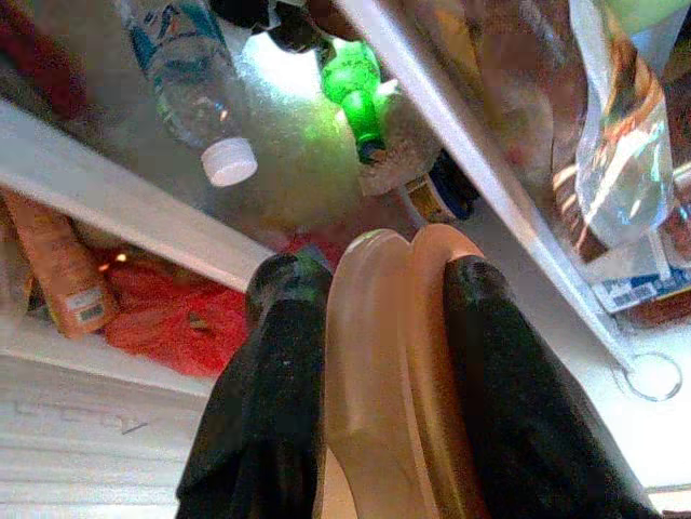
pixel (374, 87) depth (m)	0.47
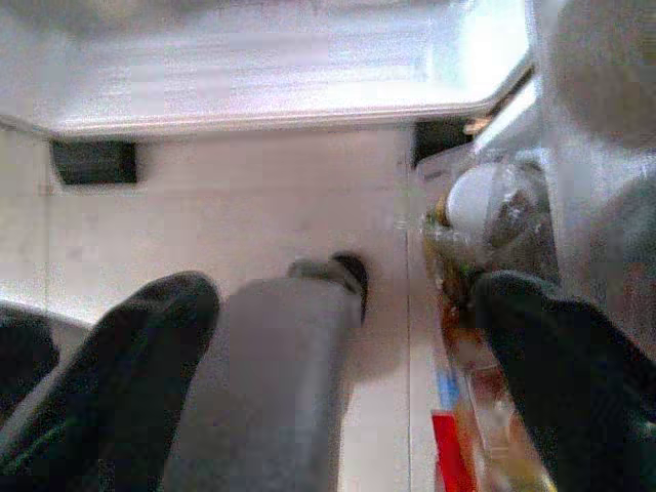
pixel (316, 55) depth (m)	0.54
